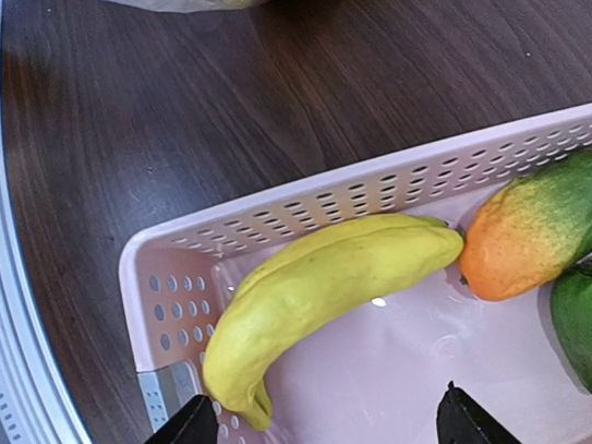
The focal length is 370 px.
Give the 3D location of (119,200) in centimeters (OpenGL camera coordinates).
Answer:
(-13.9, 1.6, -26.8)

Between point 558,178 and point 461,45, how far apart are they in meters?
0.134

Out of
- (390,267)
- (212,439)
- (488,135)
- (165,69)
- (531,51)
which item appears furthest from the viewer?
(165,69)

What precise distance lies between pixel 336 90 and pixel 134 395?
0.878 feet

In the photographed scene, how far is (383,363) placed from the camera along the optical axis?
207mm

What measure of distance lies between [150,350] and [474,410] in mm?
138

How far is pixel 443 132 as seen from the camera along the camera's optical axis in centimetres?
22.6

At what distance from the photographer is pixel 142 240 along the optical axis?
0.163 meters

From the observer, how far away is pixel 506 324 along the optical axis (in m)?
0.195

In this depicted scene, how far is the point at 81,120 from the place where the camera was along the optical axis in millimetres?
295

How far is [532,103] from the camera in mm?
216

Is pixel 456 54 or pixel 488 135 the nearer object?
pixel 488 135

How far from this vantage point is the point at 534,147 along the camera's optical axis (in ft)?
0.519

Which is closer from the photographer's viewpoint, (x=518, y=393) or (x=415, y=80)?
(x=518, y=393)

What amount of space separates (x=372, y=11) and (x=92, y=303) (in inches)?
12.53

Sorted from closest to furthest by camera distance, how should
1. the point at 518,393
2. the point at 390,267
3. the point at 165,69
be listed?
the point at 390,267, the point at 518,393, the point at 165,69

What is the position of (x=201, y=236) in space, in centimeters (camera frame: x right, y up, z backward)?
(-4.7, -0.7, -17.9)

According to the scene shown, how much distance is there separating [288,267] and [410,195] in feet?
0.253

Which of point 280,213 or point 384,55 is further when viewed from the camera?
point 384,55

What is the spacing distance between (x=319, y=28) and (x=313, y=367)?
0.242 metres

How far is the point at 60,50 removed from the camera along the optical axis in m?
0.326

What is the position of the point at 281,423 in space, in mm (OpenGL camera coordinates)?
(-11, -129, -213)

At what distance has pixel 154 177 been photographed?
0.869 feet
